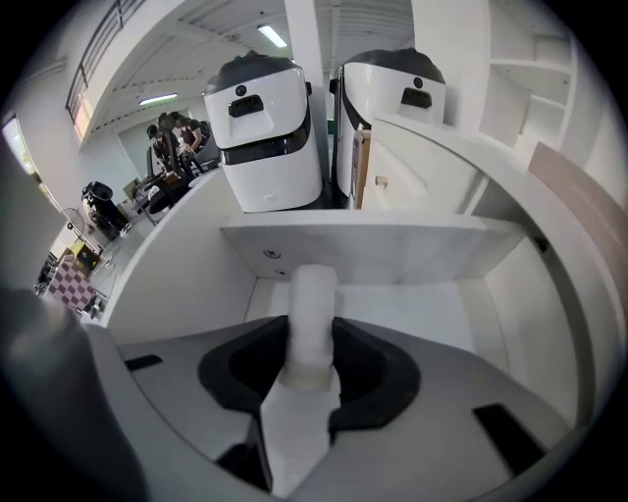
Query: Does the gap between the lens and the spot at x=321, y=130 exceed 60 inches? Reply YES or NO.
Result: NO
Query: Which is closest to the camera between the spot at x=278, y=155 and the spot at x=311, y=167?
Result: the spot at x=278, y=155
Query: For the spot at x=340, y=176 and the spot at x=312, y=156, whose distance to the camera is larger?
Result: the spot at x=340, y=176
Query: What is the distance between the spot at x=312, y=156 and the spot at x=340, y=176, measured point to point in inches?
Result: 10.6 inches
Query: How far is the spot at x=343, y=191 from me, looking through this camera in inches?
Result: 38.3 inches
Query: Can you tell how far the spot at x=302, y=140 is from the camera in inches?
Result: 26.7 inches
